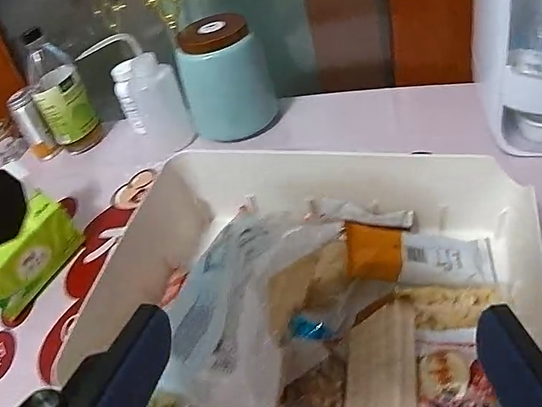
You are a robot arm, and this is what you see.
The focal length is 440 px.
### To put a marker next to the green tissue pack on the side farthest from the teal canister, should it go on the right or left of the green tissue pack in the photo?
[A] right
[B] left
[B]

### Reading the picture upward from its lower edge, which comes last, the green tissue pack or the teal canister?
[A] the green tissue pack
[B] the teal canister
[B]

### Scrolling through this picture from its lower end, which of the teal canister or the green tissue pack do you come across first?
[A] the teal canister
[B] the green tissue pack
[B]

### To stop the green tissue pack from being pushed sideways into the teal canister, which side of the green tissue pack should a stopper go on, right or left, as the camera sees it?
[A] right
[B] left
[A]

